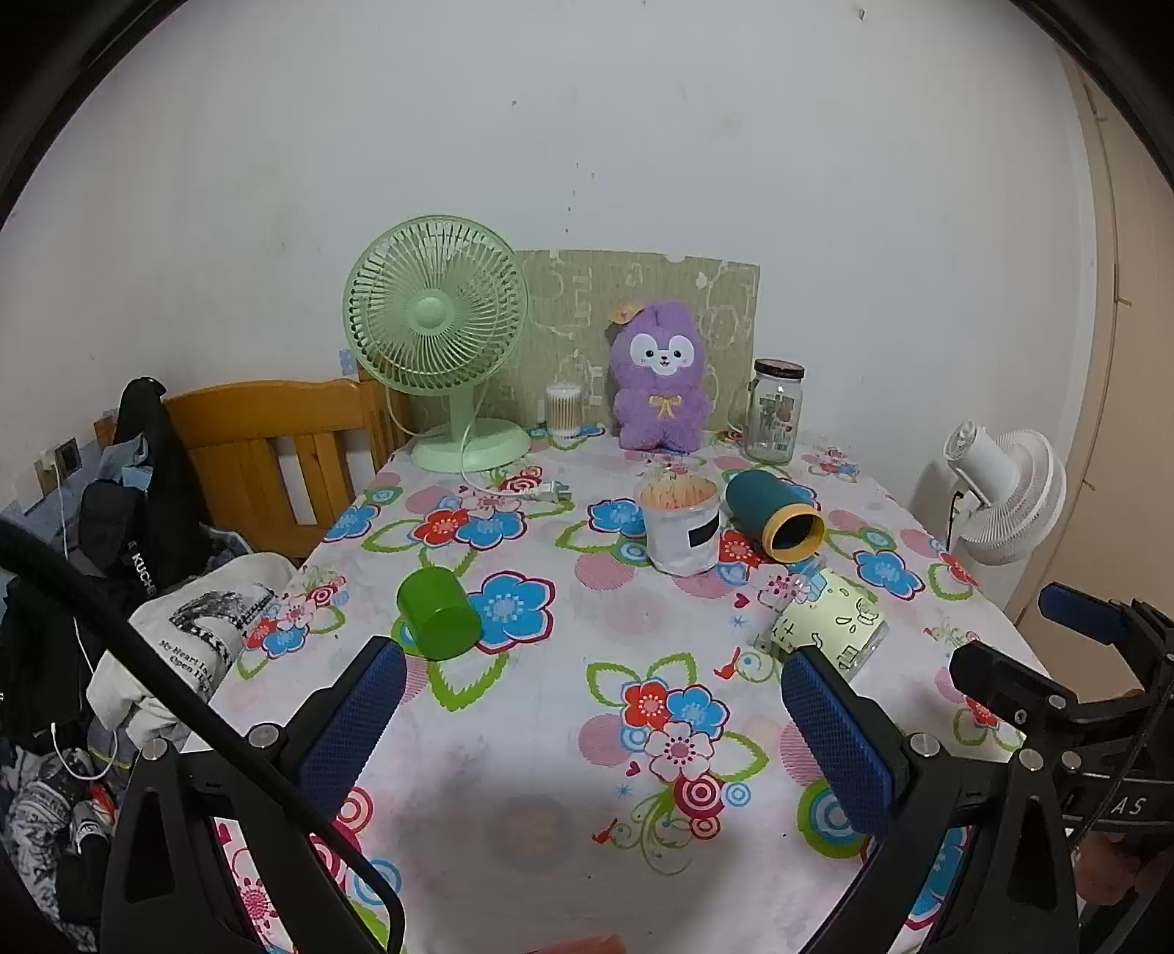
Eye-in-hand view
Q1. If a grayscale depth render shows close things white and distant things black, which would be blacker, the green cup or the green fan?
A) the green fan
B) the green cup
A1. A

Q2. If the image were rotated by 180 degrees, would the purple plush lie to the left or right of the green cup?
A) left
B) right
A2. A

Q3. To slide the purple plush away from the green fan, which way should I push it, left or right, from the camera's view?
A) left
B) right
A3. B

